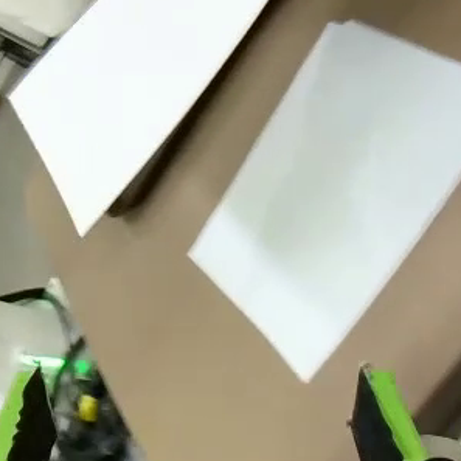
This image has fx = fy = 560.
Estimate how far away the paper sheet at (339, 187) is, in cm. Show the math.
True span ≈ 29.5 cm
Edges: (253, 321), (427, 51)
Span in pixels = √((427 - 253)² + (321 - 51)²) = 321 px
Depth = focal length × true span / span in pixels = 560 × 29.5 / 321 = 51.5 cm
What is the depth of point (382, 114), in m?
0.48
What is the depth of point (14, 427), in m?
0.11
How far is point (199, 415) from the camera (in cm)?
52.4
